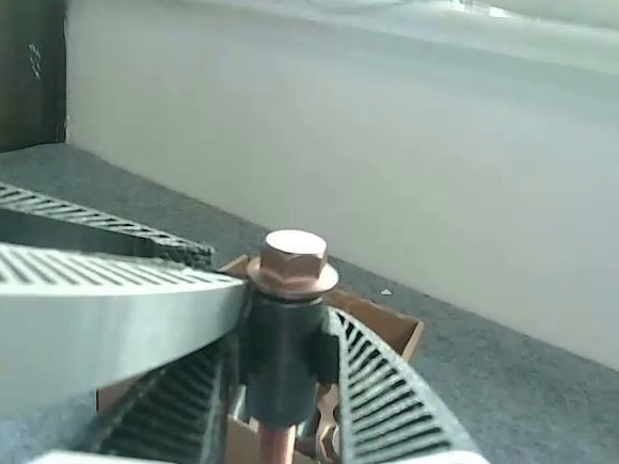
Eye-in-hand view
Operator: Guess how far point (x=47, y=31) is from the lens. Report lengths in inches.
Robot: 25.6in.
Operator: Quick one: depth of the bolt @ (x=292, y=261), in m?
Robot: 0.106m.
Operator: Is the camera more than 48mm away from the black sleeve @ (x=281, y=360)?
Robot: Yes.
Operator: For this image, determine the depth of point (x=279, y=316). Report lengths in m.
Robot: 0.109m.
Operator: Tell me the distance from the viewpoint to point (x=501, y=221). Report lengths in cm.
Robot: 43.2cm.
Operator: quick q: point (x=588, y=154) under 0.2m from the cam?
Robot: No.
